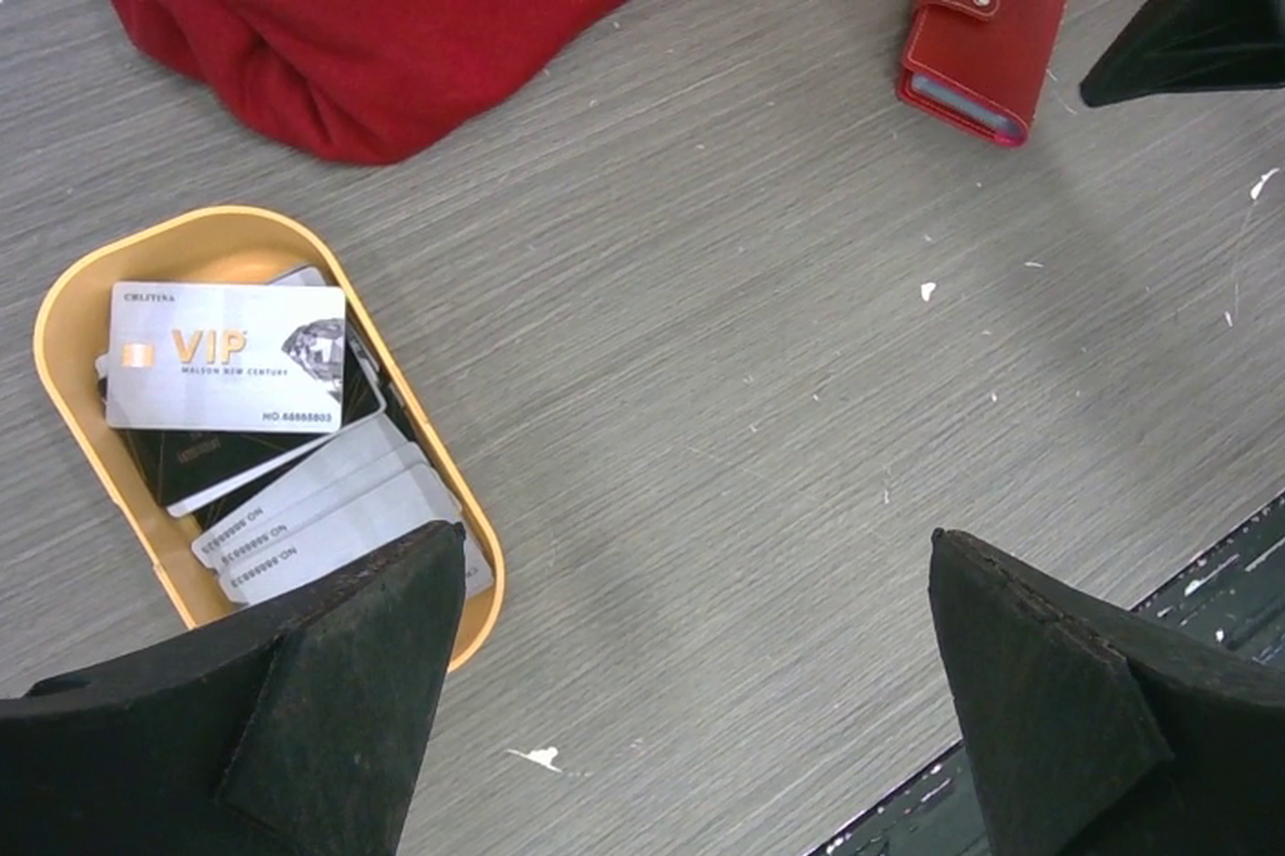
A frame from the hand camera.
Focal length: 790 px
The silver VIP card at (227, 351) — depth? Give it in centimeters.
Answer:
28.7 cm
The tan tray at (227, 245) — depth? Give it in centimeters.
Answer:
29.8 cm
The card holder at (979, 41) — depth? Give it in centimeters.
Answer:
39.5 cm
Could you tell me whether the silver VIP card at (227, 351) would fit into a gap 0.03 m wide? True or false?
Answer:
false
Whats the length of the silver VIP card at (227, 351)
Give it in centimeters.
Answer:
8.6 cm
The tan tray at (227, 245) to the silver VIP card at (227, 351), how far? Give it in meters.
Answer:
0.044 m
